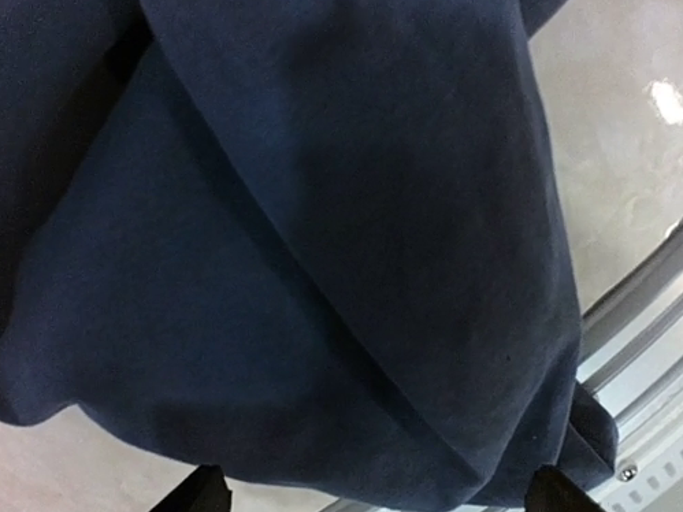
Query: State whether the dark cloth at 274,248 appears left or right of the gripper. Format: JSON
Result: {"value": "left"}
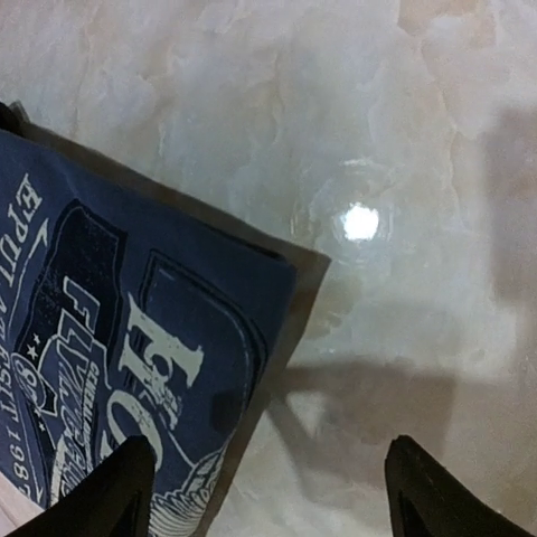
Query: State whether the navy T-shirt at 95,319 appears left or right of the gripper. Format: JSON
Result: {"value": "left"}
